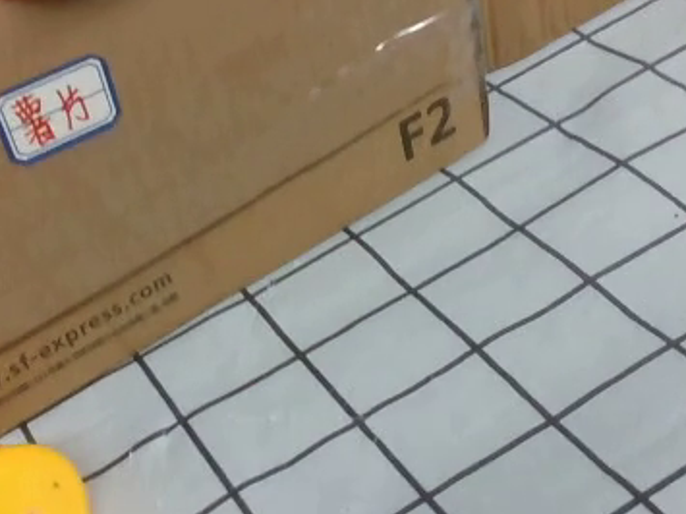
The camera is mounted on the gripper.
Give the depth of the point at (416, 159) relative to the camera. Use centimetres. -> It's 47.1 cm away.
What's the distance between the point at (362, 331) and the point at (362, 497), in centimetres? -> My estimate is 7.4 cm.
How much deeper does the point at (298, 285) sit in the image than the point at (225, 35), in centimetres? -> 6.7 cm more distance.
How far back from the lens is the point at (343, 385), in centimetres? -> Roughly 40.8 cm.
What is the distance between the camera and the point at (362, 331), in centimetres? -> I'd say 42.5 cm.
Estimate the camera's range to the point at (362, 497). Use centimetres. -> It's 37.1 cm away.
